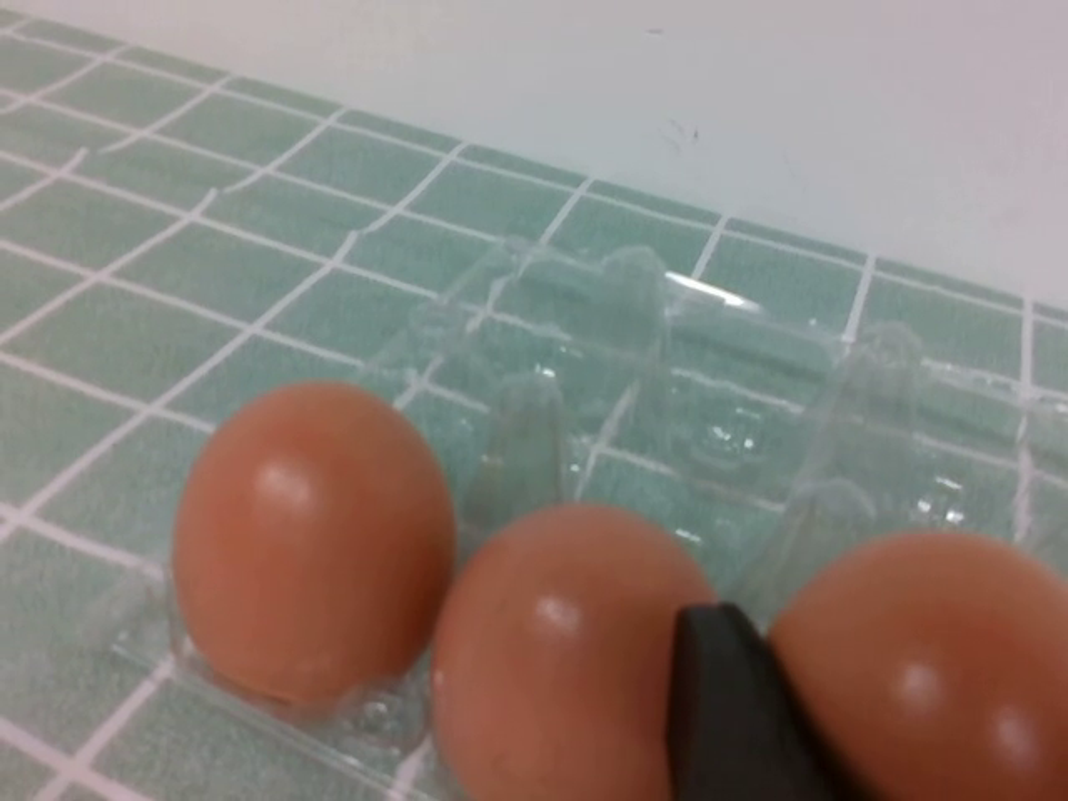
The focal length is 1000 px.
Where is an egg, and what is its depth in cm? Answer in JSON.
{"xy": [317, 529], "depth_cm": 14.7}
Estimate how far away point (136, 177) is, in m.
0.308
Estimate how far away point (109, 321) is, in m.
0.251
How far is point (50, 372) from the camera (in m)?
0.232
